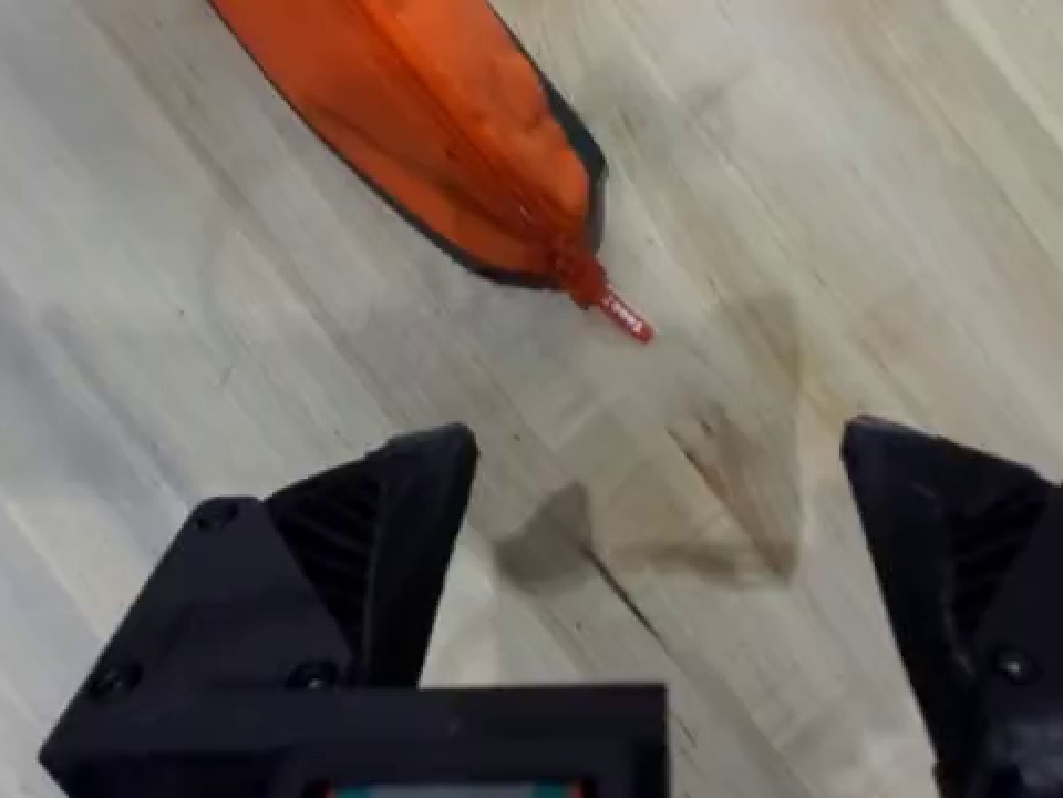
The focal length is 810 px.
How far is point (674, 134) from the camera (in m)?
0.365
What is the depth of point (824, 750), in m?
0.350
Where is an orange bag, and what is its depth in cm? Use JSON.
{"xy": [406, 76], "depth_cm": 26.8}
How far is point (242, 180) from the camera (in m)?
0.350
